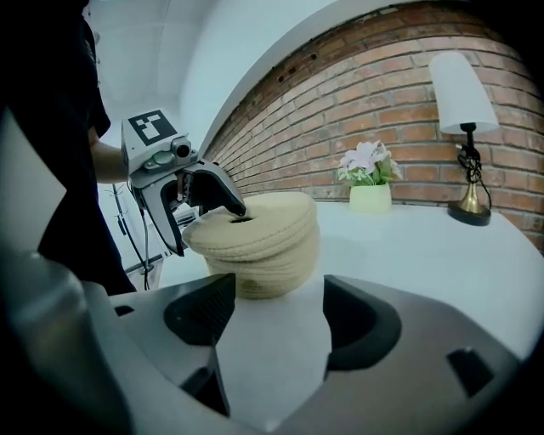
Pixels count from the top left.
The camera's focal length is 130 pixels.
How far off is the point at (198, 263) from whoever took this picture, in cm?
Answer:
26.0 centimeters.
Which is nearer to the camera, would you say: the point at (188, 155) or the point at (274, 237)?
Answer:
The point at (274, 237).
How far apart are the point at (348, 189) and the point at (188, 155) in real space, point to point, in cm?
Answer:
50.3 centimeters.
Range to the point at (269, 323), in cm?
Answer:
11.4 centimeters.
the camera and the point at (348, 189) more than 78 centimeters apart? (Y/N)
Answer:
N.
what depth is the point at (288, 311) at
Answer in cm.
Answer:
12.4 centimeters.
